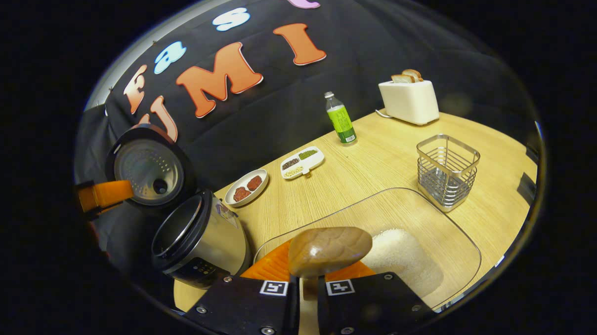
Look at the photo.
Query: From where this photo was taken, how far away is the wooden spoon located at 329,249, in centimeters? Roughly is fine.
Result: It's 7 centimeters away.
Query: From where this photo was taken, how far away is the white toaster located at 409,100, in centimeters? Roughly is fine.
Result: It's 36 centimeters away.
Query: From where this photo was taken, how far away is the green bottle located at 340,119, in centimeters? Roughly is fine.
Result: It's 45 centimeters away.
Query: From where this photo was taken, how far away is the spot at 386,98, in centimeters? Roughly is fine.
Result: It's 48 centimeters away.
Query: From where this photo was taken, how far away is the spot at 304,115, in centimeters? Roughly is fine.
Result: It's 67 centimeters away.
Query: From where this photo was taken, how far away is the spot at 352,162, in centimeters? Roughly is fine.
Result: It's 42 centimeters away.
